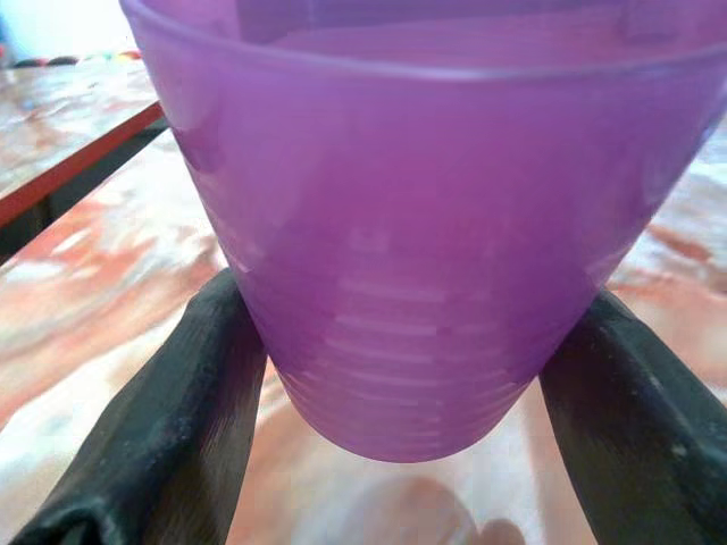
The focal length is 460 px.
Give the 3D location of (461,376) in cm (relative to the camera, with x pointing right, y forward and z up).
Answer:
(1.3, 6.6, -1.5)

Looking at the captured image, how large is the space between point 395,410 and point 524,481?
0.075 metres

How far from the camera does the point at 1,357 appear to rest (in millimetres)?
183

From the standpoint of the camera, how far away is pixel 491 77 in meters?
0.040

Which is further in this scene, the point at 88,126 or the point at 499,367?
the point at 88,126

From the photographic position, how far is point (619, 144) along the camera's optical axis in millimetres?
47

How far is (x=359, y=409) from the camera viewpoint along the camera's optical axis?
7.6 centimetres

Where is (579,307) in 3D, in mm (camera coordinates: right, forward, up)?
(31, 67, -6)

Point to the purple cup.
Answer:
[432, 227]

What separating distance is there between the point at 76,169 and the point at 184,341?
0.451 m

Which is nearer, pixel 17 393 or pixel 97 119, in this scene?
pixel 17 393

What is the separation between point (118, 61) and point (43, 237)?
0.727 metres

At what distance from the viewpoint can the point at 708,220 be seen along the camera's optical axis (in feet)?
0.809

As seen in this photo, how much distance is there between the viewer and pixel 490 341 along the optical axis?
0.060 m

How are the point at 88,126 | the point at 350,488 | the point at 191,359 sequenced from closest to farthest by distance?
the point at 191,359
the point at 350,488
the point at 88,126

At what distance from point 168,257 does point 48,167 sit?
0.825ft

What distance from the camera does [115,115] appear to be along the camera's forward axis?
0.535 meters

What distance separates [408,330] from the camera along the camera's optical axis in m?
0.057
